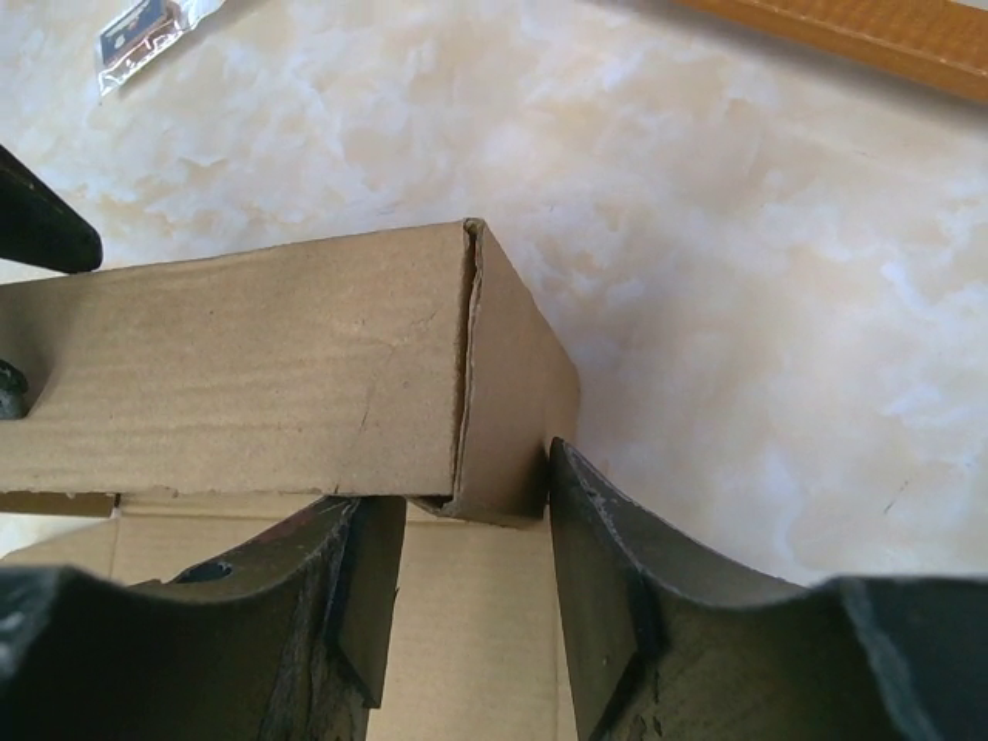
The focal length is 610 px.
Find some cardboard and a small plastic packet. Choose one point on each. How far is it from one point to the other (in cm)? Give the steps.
Cardboard: at (389, 362), depth ≈ 10.8 cm
Small plastic packet: at (145, 30), depth ≈ 28.1 cm
Difference in the image plane ≈ 21.6 cm
Depth difference = 28.1 - 10.8 = 17.3 cm
Distance = √(difference in the image plane² + depth difference²) = √(21.6² + 17.3²) = 27.7 cm
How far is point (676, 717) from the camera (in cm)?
6.0
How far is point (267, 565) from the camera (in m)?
0.077
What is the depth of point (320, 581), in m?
0.072
